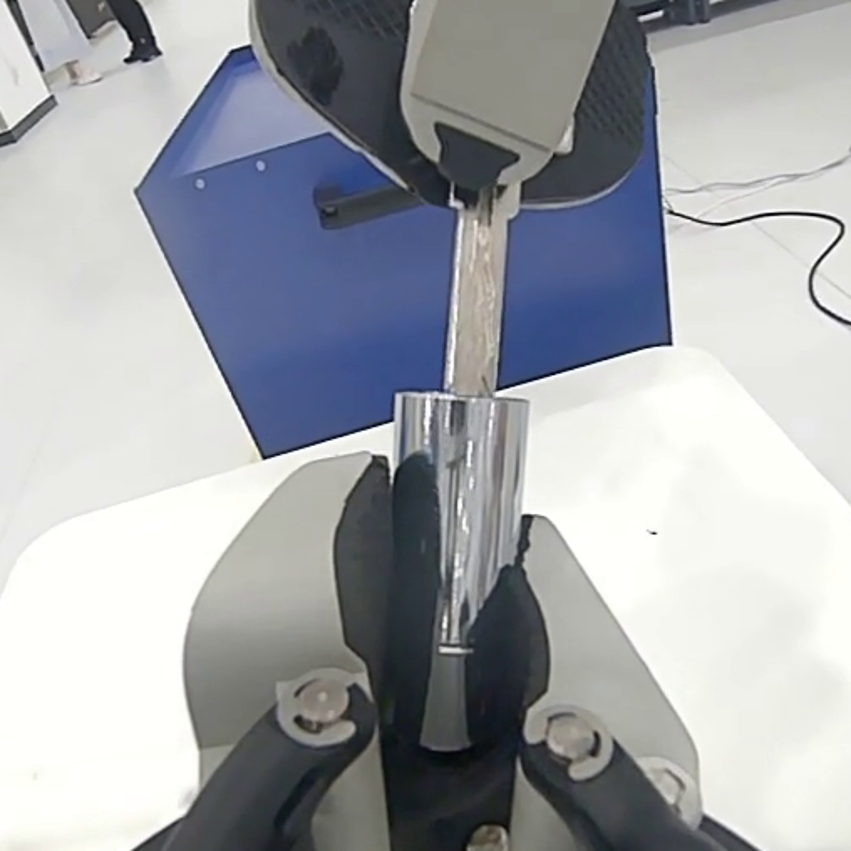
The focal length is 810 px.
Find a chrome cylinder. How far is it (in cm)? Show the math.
Position in the image: (473, 439)
Opposite edges: (462, 394), (462, 747)
Apparent size = 747 - 394 = 353 px
Actual size: about 4.8 cm
Distance = focal length * actual size / apparent size = 810 * 4.8 / 353 = 11.0 cm
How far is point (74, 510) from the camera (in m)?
1.887
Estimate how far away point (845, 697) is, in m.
0.393
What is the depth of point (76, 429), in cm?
219.1
